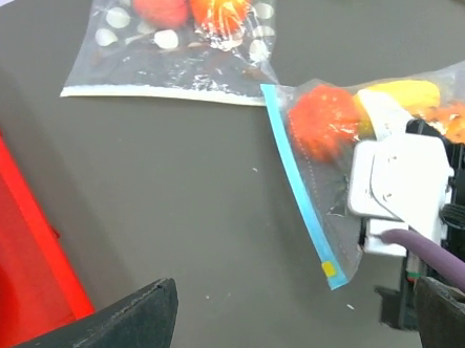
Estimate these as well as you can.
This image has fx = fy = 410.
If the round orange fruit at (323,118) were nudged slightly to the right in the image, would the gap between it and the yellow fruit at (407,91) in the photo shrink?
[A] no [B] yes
[B]
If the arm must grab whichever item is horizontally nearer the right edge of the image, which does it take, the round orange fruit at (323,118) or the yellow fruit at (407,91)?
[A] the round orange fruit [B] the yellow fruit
[B]
